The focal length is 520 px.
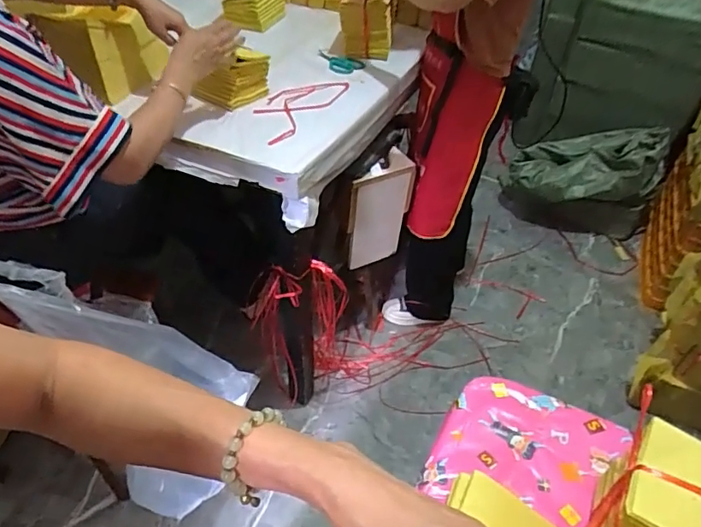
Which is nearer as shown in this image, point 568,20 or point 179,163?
point 179,163

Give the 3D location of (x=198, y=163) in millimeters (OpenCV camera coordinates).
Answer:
(-302, -198, 1029)

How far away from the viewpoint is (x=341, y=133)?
1.08 metres

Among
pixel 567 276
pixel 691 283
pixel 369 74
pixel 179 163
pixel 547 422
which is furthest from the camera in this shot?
pixel 567 276

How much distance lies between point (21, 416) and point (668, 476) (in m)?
0.55

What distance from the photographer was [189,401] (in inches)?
13.05

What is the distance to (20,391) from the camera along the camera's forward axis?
12.42 inches

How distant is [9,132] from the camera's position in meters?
0.71

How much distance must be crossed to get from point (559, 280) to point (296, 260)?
97.3 cm

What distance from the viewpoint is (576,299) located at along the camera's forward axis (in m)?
1.80

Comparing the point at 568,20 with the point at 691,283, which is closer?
the point at 691,283

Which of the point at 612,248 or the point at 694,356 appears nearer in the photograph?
the point at 694,356

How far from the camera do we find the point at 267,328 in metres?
1.57

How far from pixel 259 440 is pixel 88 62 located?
1.08 m

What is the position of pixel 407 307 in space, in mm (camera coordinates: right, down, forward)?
(189, 146, 1717)

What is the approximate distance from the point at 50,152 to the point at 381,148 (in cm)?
81.5

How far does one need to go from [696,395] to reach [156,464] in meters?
1.50

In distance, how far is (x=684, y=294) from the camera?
4.909ft

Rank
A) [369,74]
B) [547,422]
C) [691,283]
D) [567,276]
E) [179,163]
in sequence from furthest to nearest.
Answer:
[567,276] → [691,283] → [369,74] → [179,163] → [547,422]

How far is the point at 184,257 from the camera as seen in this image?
1.57 m

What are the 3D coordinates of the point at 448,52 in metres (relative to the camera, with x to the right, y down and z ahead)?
(0.226, -0.487, 1.196)

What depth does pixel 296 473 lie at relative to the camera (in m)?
0.29

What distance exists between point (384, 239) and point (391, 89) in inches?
16.31
